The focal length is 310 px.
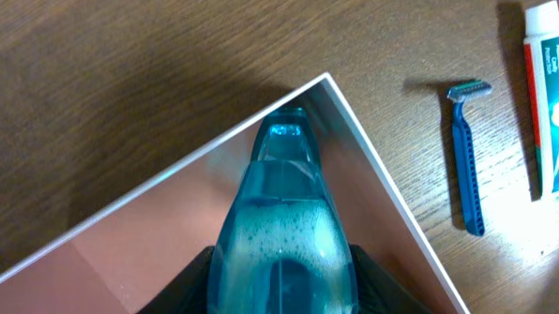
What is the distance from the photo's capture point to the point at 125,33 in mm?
200

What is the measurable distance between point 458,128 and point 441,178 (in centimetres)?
3.9

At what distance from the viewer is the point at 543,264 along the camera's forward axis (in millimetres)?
241

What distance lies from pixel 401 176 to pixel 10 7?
11.19 inches

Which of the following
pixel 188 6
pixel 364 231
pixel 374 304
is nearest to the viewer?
pixel 374 304

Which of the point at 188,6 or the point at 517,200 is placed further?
the point at 517,200

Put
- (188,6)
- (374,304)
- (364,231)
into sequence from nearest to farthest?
1. (374,304)
2. (188,6)
3. (364,231)

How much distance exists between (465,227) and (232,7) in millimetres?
234

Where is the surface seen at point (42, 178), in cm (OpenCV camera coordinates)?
(-16.2, 1.5, 21.0)

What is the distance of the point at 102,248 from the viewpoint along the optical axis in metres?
0.212

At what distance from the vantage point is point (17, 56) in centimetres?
19.9

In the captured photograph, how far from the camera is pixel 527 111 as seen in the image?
0.223m

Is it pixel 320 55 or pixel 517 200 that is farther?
pixel 517 200

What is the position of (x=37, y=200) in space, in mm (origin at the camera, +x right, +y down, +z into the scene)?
(-167, 30, 212)

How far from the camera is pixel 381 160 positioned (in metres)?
0.221

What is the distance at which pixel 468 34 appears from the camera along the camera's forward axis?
0.213m

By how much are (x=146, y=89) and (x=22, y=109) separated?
0.082 meters

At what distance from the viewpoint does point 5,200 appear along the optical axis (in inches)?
8.29

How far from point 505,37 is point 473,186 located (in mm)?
111

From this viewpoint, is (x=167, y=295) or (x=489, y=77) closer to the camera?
(x=167, y=295)

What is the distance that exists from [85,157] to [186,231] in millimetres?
85

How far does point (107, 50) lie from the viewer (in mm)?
201

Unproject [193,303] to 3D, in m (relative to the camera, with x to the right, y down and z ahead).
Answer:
(-0.019, 0.032, 0.067)
